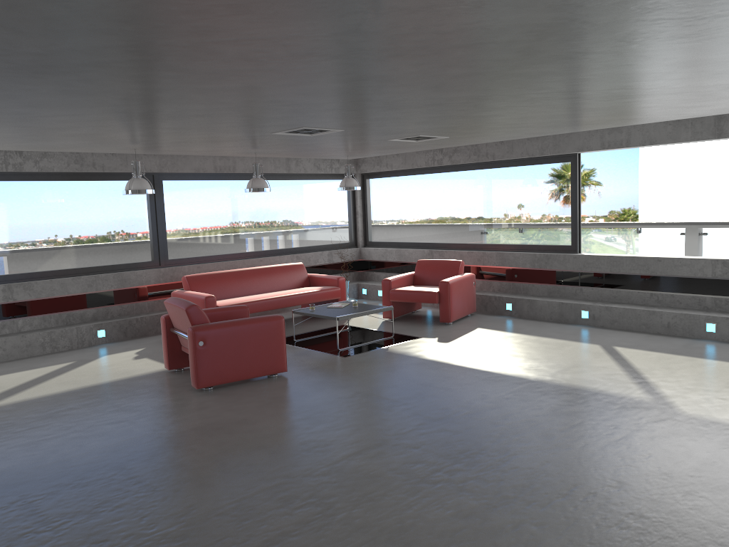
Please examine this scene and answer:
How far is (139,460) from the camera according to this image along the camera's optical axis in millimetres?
4709

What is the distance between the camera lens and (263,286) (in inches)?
402

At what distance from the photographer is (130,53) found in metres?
3.23

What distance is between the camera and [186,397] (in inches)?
247

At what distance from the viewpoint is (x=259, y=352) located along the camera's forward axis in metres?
6.72

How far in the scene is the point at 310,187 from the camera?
12.1 m

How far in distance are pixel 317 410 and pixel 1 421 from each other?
2891 mm

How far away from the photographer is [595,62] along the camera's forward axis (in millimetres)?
3899

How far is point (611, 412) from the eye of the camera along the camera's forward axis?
5325mm

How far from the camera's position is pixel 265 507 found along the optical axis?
3.89 m

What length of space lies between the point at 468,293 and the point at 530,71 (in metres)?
6.00

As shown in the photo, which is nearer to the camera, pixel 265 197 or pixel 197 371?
pixel 197 371

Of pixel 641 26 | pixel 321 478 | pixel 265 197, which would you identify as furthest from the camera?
pixel 265 197

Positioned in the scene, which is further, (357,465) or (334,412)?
(334,412)

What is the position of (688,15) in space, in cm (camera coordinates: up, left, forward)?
(120, -151, 294)

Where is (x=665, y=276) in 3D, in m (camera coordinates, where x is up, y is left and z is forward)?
(-0.04, -4.04, 8.48)

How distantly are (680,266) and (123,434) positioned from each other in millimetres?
7043

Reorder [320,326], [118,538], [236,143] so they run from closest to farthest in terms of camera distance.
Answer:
[118,538]
[236,143]
[320,326]

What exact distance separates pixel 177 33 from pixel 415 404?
3.89 metres

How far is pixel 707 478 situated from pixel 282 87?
3779mm

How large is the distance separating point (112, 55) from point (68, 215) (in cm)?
655

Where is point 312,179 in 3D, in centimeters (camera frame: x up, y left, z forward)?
(179, 98, 1205)

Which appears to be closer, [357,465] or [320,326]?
[357,465]
